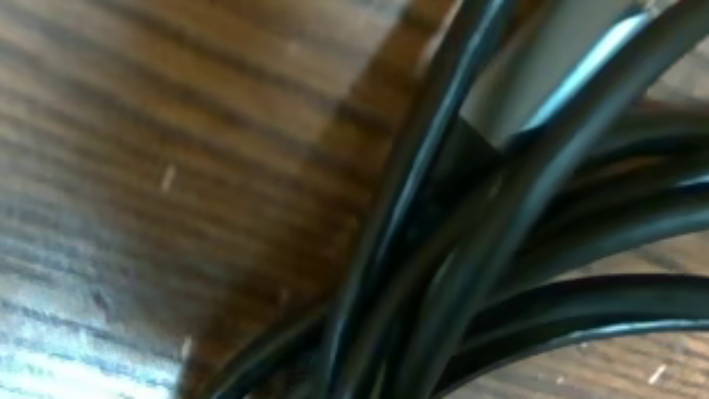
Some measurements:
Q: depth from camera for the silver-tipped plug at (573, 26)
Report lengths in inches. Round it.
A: ~3 inches.
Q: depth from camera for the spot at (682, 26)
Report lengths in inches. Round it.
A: ~3 inches.
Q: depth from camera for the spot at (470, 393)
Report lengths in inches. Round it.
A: ~4 inches.
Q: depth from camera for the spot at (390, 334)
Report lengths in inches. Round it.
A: ~3 inches.
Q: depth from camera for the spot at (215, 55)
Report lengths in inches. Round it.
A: ~3 inches.
